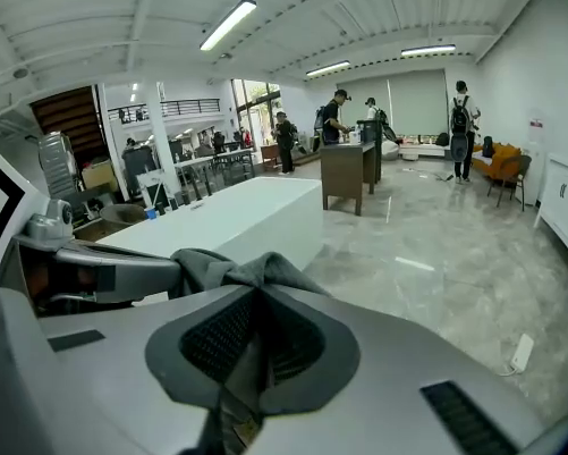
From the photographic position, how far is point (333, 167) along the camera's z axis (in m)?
1.777

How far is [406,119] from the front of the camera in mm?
3948

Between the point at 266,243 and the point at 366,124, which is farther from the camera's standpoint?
the point at 366,124

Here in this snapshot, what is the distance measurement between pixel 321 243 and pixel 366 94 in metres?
5.354

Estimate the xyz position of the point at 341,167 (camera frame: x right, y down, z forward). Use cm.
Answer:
(62.4, -61.7, 172.6)

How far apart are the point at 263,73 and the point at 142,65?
122.53 inches

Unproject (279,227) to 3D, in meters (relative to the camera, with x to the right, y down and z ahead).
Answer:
(-0.024, 0.001, 0.929)

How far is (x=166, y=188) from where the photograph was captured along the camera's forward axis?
2.461 m

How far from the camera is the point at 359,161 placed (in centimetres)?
159.1

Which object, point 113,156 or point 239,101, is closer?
point 113,156

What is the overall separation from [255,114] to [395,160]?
443.1 centimetres

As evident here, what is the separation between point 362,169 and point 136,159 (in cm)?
370.9

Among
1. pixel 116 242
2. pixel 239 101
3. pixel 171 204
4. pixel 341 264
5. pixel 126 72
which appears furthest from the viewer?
pixel 239 101

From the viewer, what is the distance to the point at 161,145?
8.146 feet

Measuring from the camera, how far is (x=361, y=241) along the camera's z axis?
1.495 meters

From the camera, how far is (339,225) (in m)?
1.769

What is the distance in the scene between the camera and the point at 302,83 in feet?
15.074

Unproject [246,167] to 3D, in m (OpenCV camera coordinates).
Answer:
(-0.928, -1.510, 4.069)

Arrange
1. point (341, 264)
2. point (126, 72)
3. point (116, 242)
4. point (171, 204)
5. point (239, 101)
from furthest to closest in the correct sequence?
point (239, 101) > point (126, 72) > point (341, 264) > point (171, 204) > point (116, 242)

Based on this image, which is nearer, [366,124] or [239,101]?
[366,124]

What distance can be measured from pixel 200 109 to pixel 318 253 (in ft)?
19.383

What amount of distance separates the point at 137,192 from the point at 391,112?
689.9cm

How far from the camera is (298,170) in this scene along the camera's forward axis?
14.171 ft
